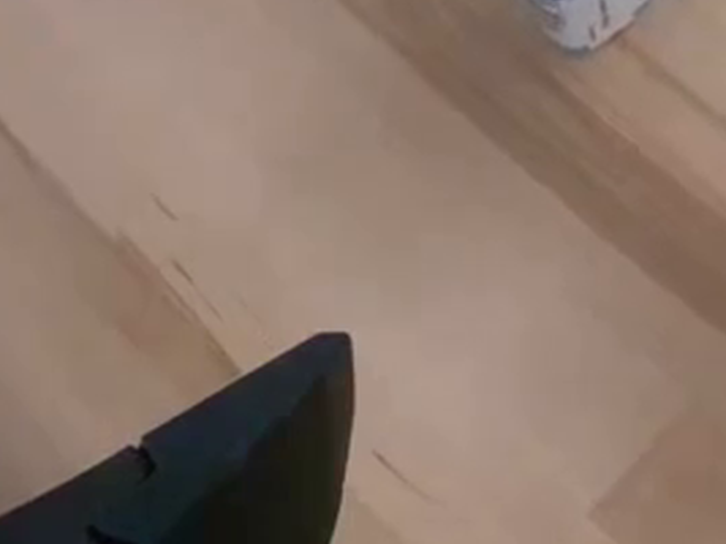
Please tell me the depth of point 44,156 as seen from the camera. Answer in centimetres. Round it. 33 cm
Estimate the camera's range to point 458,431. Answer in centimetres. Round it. 27 cm
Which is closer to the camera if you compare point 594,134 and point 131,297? point 594,134
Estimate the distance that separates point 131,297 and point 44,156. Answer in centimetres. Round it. 6 cm
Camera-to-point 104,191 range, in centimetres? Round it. 32 cm
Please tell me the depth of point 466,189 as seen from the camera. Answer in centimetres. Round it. 28 cm
